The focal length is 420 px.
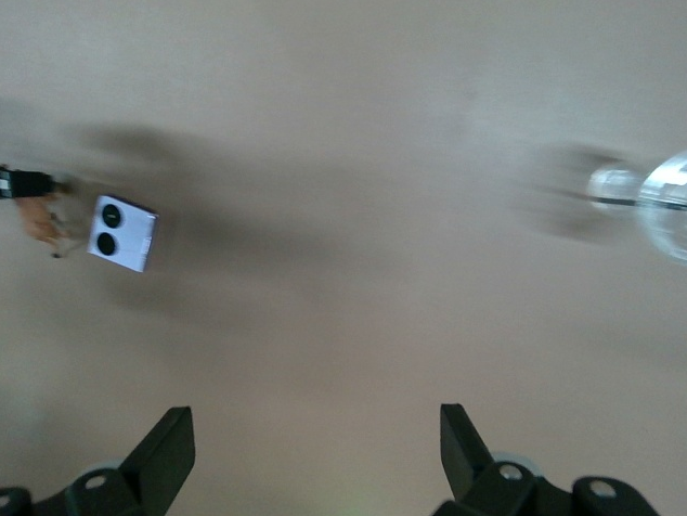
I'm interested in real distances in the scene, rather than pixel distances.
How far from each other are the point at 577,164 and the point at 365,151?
236 millimetres

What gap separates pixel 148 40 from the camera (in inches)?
19.41

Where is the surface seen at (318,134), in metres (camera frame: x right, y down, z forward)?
(-0.030, -0.145, 0.493)

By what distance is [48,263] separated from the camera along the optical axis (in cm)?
59.3

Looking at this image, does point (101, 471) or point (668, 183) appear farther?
point (668, 183)

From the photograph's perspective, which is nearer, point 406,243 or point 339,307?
point 406,243

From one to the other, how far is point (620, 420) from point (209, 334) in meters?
0.56

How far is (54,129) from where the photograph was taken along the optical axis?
0.54 meters

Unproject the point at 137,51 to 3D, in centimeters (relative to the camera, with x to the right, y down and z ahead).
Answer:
(-24.6, -24.6, 49.8)

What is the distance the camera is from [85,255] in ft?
1.91

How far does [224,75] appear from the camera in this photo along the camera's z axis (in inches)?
19.32

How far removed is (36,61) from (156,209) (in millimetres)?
229

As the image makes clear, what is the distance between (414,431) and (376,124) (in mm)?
412

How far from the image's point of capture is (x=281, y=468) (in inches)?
24.86

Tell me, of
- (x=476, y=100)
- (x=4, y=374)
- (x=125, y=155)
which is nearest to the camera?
(x=476, y=100)

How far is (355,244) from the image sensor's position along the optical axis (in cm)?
52.2

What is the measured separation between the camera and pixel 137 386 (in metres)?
0.63

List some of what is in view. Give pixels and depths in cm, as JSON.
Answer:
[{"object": "phone", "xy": [122, 233], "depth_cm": 54.5}]
